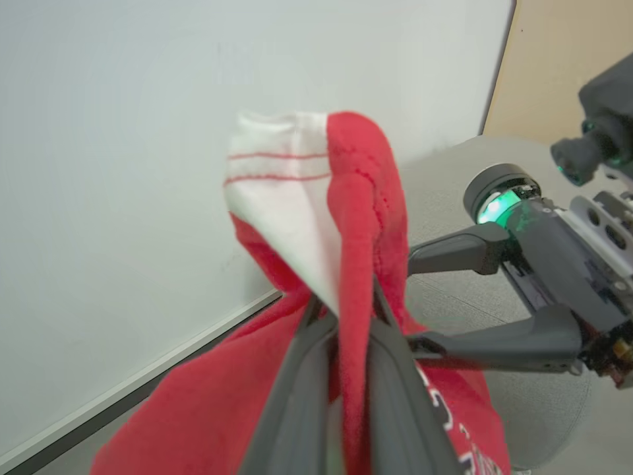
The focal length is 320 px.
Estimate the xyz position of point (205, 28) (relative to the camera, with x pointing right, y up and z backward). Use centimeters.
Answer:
(-17.0, 32.2, -51.2)

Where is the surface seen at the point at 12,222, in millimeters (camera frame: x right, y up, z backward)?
(-381, 19, -415)

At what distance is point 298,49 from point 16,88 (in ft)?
1.50

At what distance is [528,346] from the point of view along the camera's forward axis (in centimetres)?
12.5

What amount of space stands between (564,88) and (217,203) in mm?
1613

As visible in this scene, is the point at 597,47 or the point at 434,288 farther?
the point at 597,47

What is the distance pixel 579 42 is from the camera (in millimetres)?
1275

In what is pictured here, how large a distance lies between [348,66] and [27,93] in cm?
60.9

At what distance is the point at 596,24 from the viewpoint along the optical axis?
1.22 metres

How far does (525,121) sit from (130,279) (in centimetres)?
175.2

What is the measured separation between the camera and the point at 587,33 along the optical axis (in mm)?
1248

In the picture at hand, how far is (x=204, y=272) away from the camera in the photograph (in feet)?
2.18

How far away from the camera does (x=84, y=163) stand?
454 millimetres

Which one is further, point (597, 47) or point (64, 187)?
point (597, 47)

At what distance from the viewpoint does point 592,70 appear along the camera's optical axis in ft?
4.07

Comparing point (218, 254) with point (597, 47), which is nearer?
point (218, 254)

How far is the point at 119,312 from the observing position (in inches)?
21.97

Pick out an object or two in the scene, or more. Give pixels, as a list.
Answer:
- white band (275, 178)
